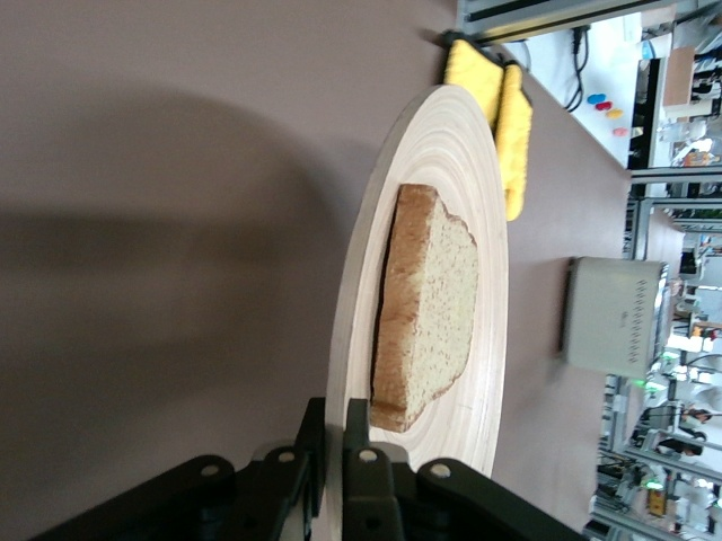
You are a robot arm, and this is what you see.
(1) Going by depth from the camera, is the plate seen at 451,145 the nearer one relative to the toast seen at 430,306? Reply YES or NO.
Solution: NO
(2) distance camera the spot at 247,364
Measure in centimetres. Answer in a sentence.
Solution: The spot at 247,364 sits 31.2cm from the camera.
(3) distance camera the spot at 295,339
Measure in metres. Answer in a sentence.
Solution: The spot at 295,339 has a depth from the camera of 0.346m.
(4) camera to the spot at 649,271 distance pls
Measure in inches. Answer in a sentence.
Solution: The spot at 649,271 sits 34.5in from the camera.
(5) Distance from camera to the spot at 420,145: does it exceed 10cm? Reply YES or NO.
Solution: YES
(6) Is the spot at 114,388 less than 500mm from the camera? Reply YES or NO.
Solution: YES
